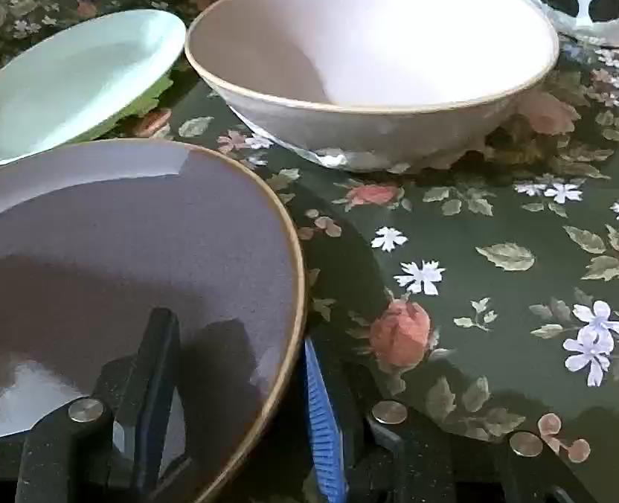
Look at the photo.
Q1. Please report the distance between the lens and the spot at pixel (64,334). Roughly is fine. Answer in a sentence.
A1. The distance between the camera and the spot at pixel (64,334) comes out to 13 cm.

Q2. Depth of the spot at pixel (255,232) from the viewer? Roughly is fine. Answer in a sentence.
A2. The distance between the lens and the spot at pixel (255,232) is 14 cm.

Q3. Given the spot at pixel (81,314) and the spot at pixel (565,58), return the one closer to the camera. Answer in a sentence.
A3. The spot at pixel (81,314) and the spot at pixel (565,58) differ in depth, and the closer of them is the spot at pixel (81,314).

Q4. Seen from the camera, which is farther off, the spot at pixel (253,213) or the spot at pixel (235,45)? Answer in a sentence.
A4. Seen from the camera, of the spot at pixel (253,213) and the spot at pixel (235,45) the further one is the spot at pixel (235,45).

